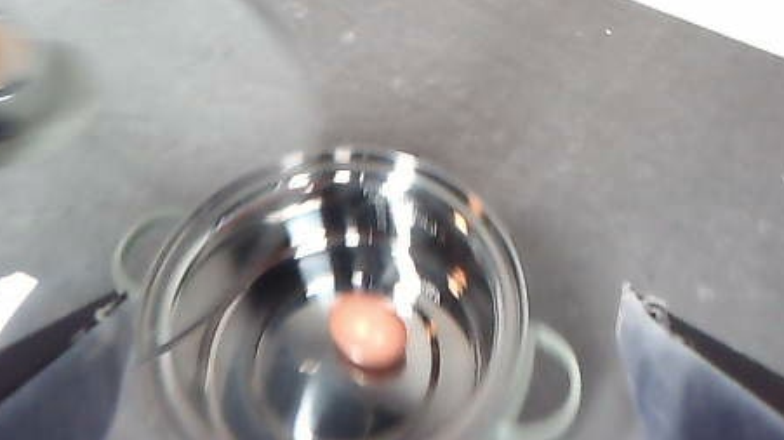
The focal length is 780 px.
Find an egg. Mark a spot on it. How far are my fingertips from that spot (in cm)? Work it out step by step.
Where the fingertips would meet: at (390, 312), depth ≈ 13.4 cm
Egg: at (367, 329), depth ≈ 52.6 cm
Forward = object depth - fingertip depth = 52.6 - 13.4 = 39.2 cm
Right of the fingertips ≈ -1.6 cm
Down from the fingertips ≈ 8.7 cm
Straight-line distance = √(forward² + right² + down²) = √(39.2² + (-1.6)² + 8.7²) = 40.2 cm
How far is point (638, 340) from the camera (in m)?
0.125
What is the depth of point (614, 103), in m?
0.717
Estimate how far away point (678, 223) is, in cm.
64.2
